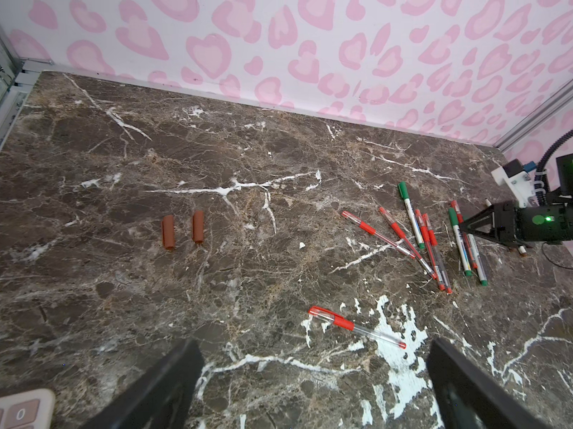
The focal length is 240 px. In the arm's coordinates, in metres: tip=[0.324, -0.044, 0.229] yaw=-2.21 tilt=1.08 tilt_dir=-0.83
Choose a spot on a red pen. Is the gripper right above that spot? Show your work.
Red pen: at (317, 311)
Where the gripper would land: (243, 373)
Offset right in the image ≈ 0.086 m
Offset up in the image ≈ 0.065 m
Image right, in the arm's axes = (cos(yaw), sin(yaw)) = (cos(-2.21), sin(-2.21)) = (-0.597, -0.803)
Image up, in the arm's axes = (-sin(yaw), cos(yaw)) = (0.803, -0.597)
Move = offset right · image right + offset up · image up = 0.086 · (-0.597, -0.803) + 0.065 · (0.803, -0.597) = (0.001, -0.108) m
Target = tip + move = (0.324, -0.044) + (0.001, -0.108) = (0.325, -0.152) m
Distance to move = √(0.001² + (-0.108)²) = 0.108 m
Lined up (within 0.02 m)? 0.108 ≥ 0.02, so no
